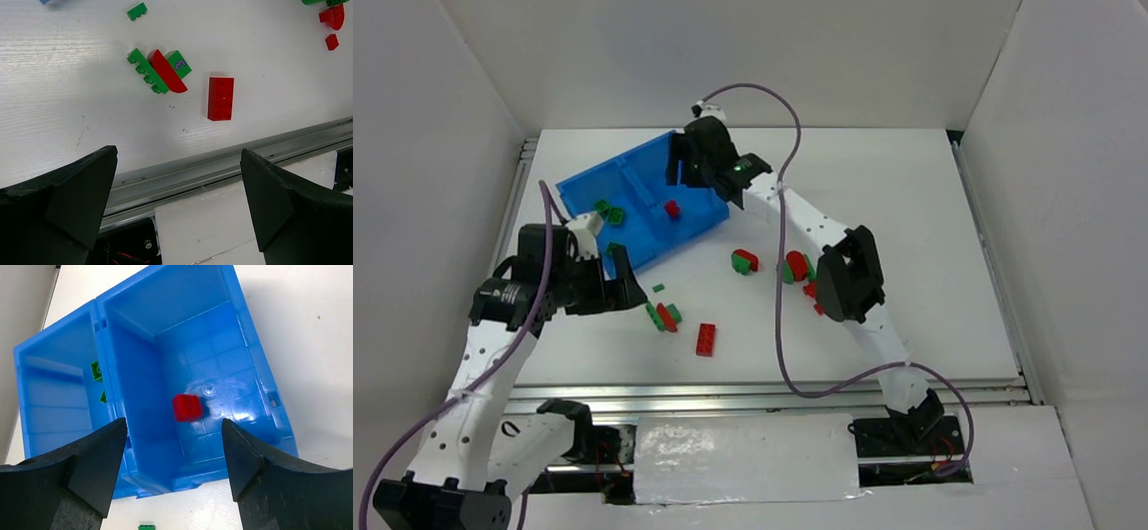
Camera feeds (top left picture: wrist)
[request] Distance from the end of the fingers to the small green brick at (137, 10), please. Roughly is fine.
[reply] 209 millimeters
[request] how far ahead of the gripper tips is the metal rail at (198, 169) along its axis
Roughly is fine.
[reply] 105 millimeters
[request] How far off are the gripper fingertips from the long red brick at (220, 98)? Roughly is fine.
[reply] 202 millimeters
